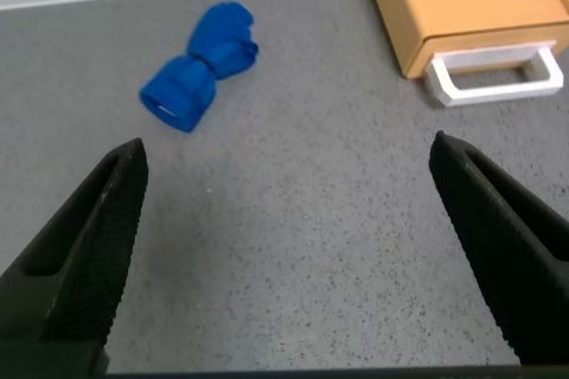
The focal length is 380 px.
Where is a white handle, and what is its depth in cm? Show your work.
Location: (532, 52)
Endpoints: (429, 81), (559, 66)
Span in the image = sqrt((559 - 429)**2 + (81 - 66)**2) = 131 px
Actual span ~ 15.2 cm
Distance from the camera = focal length * actual span / span in the image = 380 * 15.2 / 131 = 44.1 cm
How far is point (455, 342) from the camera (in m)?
0.361
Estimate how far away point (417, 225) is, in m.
0.409
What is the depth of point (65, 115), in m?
0.469
